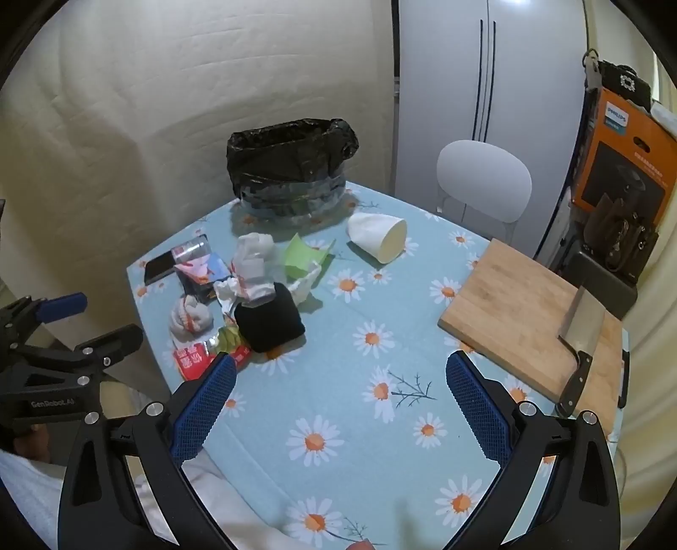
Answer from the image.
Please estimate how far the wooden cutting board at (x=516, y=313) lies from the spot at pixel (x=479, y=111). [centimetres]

117.3

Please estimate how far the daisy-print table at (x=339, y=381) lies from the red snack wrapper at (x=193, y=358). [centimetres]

20.2

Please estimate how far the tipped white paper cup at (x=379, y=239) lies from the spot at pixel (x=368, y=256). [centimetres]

5.3

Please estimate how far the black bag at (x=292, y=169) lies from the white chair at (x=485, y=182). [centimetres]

77.8

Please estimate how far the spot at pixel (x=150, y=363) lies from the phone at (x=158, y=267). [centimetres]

54.0

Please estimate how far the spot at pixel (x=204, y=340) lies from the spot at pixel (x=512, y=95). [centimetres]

145.8

